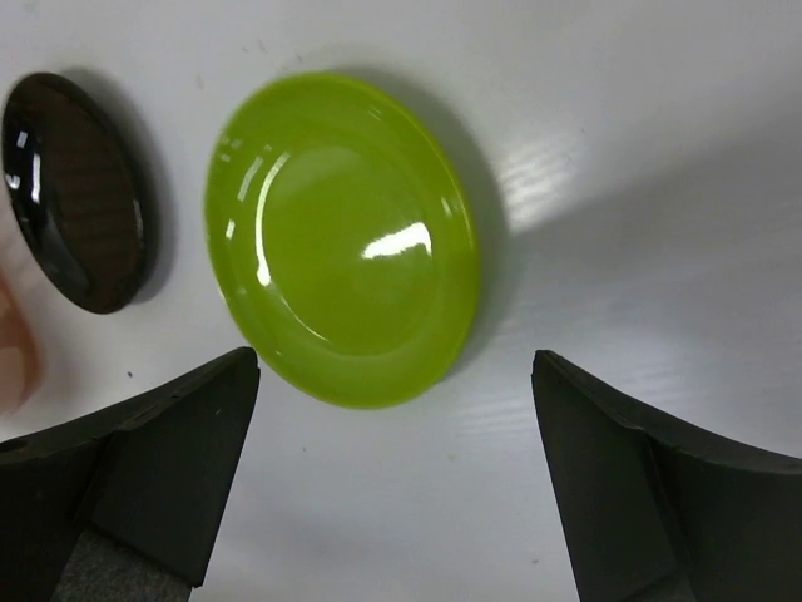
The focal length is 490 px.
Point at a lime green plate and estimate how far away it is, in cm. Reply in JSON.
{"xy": [343, 251], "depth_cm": 22.6}
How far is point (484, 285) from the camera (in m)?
0.203
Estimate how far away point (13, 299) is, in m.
0.422
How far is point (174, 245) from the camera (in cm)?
29.6
